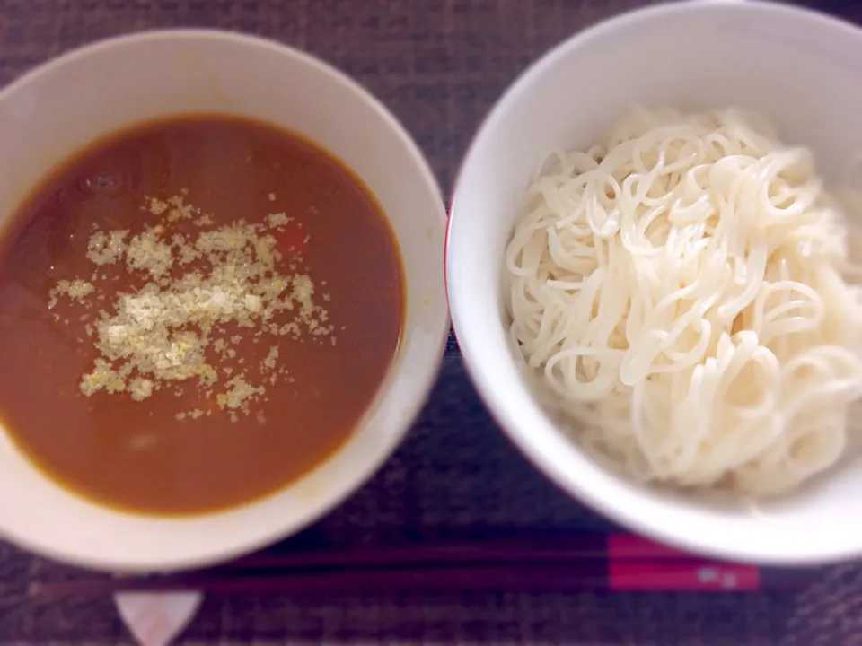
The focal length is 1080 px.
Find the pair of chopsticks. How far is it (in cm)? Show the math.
Location: (461, 571)
Edges: (35, 582), (816, 571)
Apparent size = √((816 − 35)² + (582 − 571)²) = 781 px
Real size ≈ 22.0 cm
Depth = focal length × real size / apparent size = 1080 × 22.0 / 781 = 30.4 cm
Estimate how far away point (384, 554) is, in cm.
30.6
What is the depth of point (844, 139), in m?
0.297
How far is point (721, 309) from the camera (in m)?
0.276
